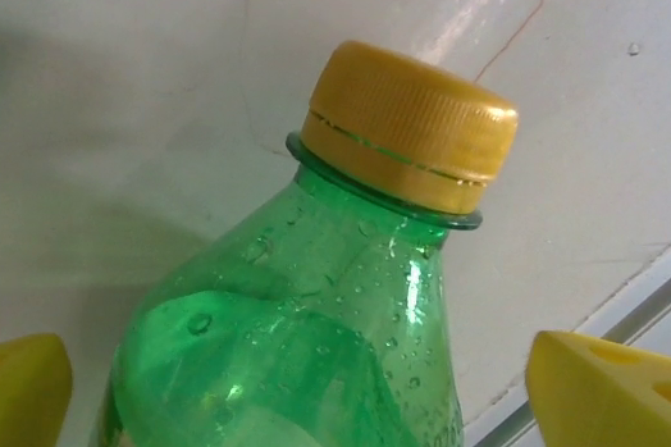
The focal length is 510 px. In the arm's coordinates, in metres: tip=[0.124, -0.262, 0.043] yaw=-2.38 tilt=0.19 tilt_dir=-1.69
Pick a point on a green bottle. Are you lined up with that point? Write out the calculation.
Green bottle: at (286, 357)
Where the gripper would land: (279, 283)
Error right in the image ≈ -0.004 m
Error up in the image ≈ 0.018 m (measured in the arm's xy plane; from this camera angle, the point appears below the landing spot)
Image right, in the arm's axes = (cos(yaw), sin(yaw)) = (cos(-2.38), sin(-2.38)) = (-0.724, -0.690)
Image up, in the arm's axes = (-sin(yaw), cos(yaw)) = (0.690, -0.724)
Move = error right × image right + error up × image up = -0.004 × (-0.724, -0.690) + 0.018 × (0.690, -0.724) = (0.015, -0.010) m
Target = tip + move = (0.124, -0.262) + (0.015, -0.010) = (0.139, -0.272) m
Length of the move = √(0.015² + (-0.010)²) = 0.018 m
Lined up (within 0.02 m)? 0.018 < 0.02, so yes
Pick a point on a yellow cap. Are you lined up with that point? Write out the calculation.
Yellow cap: at (409, 128)
Where the gripper would land: (279, 283)
Error right in the image ≈ 0.013 m
Error up in the image ≈ 0.047 m
Image right, in the arm's axes = (cos(yaw), sin(yaw)) = (cos(-2.38), sin(-2.38)) = (-0.724, -0.690)
Image up, in the arm's axes = (-sin(yaw), cos(yaw)) = (0.690, -0.724)
Move = error right × image right + error up × image up = 0.013 × (-0.724, -0.690) + 0.047 × (0.690, -0.724) = (0.023, -0.043) m
Target = tip + move = (0.124, -0.262) + (0.023, -0.043) = (0.147, -0.305) m
Length of the move = √(0.023² + (-0.043)²) = 0.049 m
Lined up (within 0.02 m)? 0.049 ≥ 0.02, so no
